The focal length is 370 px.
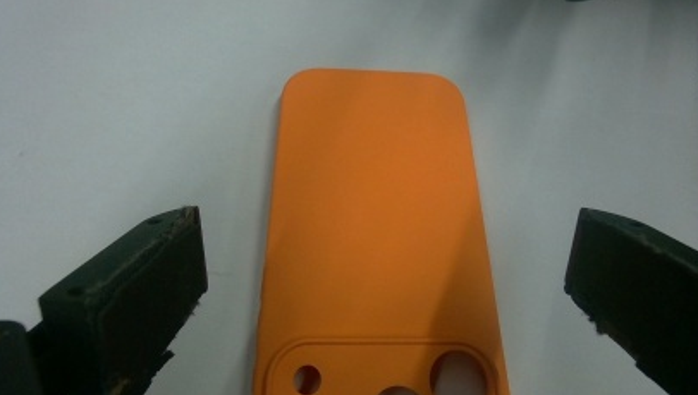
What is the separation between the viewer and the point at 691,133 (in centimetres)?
16.8

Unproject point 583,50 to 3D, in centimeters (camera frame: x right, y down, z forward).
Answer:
(11.9, -7.4, 18.6)

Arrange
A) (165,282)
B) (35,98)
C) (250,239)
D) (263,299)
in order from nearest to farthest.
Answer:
(165,282) → (263,299) → (250,239) → (35,98)

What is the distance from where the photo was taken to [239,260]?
13.2cm

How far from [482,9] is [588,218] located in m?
0.155

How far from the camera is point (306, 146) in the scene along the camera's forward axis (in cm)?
13.9

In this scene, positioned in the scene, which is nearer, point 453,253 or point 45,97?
point 453,253

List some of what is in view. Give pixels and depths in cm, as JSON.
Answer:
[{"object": "case", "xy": [379, 229], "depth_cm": 12.6}]

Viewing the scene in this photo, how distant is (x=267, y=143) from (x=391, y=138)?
0.050m

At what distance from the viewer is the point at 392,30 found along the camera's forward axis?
184 millimetres

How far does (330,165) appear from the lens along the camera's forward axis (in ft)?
0.445

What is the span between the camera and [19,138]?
14.7 centimetres

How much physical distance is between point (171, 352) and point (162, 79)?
0.379ft

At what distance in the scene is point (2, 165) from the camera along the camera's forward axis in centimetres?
14.2

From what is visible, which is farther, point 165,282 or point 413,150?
point 413,150

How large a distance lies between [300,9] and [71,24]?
0.351 ft

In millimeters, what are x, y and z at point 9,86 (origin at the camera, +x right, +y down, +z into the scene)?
(-143, -47, 157)

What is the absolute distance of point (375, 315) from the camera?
0.113 metres
